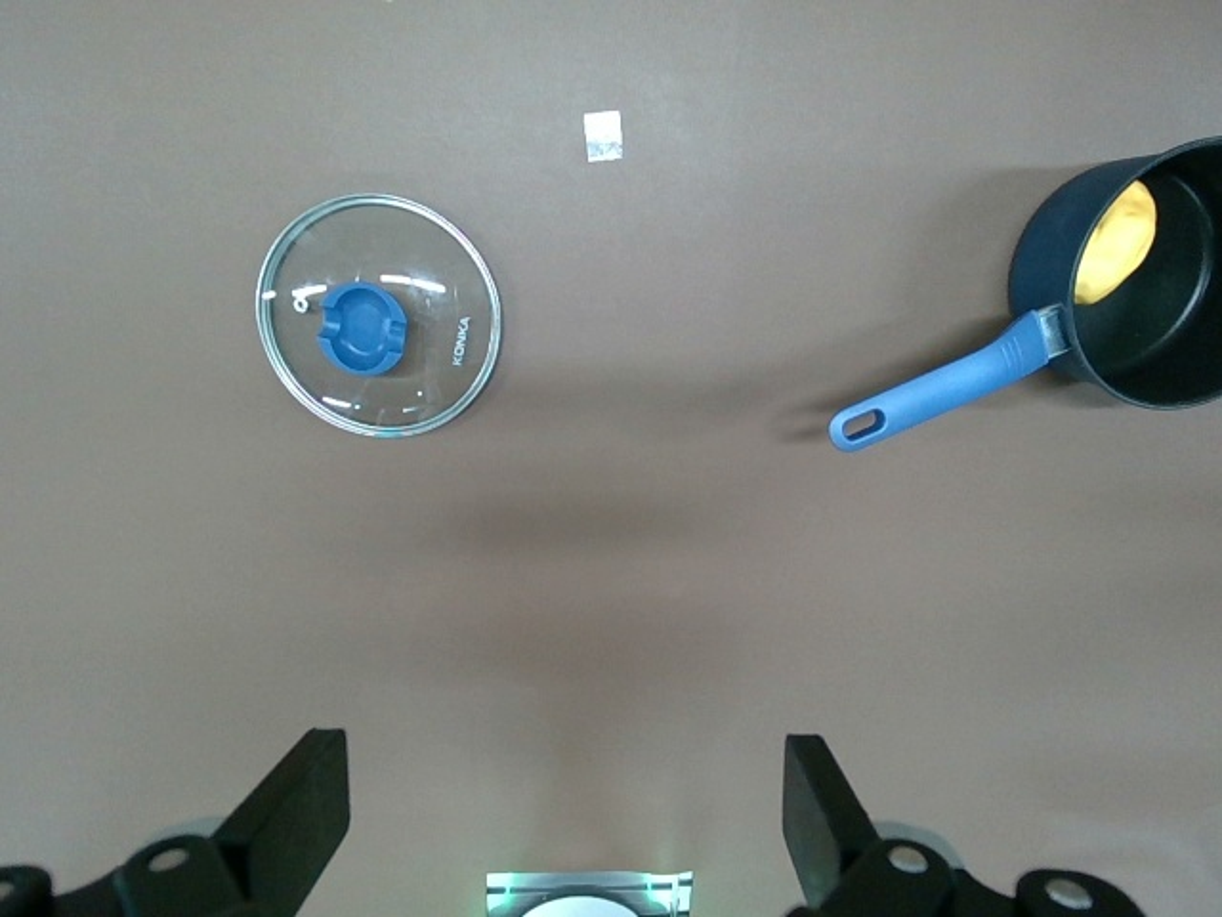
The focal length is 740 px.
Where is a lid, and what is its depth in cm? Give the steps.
Location: (379, 341)
Edges: (289, 226), (467, 404)
Span in the image = √((467 − 289)² + (404 − 226)²) = 252 px
Physical span ≈ 17.1 cm
Depth = focal length × physical span / span in the image = 740 × 17.1 / 252 = 50.2 cm
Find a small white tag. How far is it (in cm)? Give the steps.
Location: (604, 136)
Edges: (601, 111), (606, 160)
Span in the image = √((606 − 601)² + (160 − 111)²) = 49 px
Physical span ≈ 3.2 cm
Depth = focal length × physical span / span in the image = 740 × 3.2 / 49 = 48.3 cm
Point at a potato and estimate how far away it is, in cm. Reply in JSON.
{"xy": [1117, 251], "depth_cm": 50.0}
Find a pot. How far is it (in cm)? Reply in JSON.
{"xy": [1131, 287], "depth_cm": 54.1}
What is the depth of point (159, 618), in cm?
59.2
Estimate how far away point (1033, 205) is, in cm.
53.2
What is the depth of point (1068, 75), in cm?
50.7
